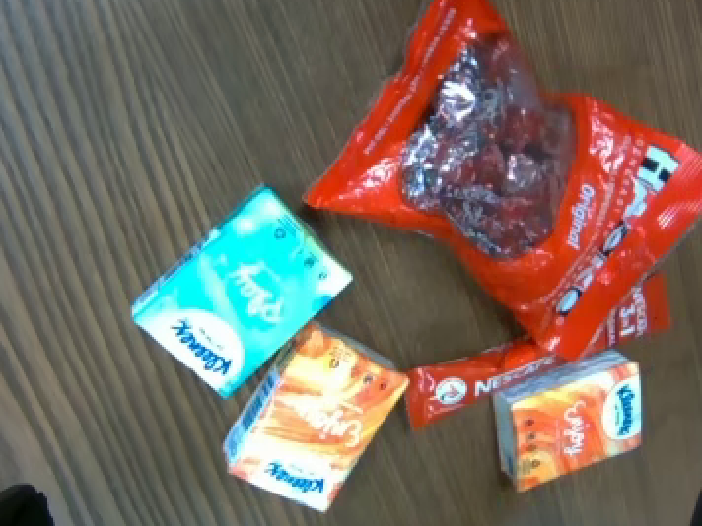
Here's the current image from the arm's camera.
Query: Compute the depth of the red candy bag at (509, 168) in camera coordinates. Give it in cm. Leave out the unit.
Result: 26.4
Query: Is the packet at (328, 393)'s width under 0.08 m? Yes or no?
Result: yes
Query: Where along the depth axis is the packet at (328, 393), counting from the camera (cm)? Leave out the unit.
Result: 27.5
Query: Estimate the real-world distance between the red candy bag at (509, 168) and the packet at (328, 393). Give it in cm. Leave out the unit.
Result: 12.1
